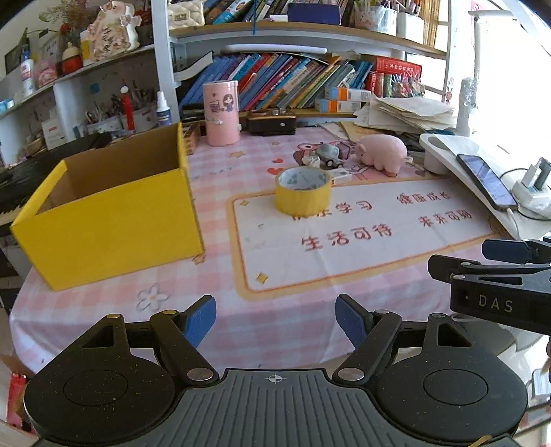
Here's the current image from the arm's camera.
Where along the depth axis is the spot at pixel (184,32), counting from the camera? 48 cm
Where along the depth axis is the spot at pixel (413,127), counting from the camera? 59 cm
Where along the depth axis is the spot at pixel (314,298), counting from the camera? 26 cm
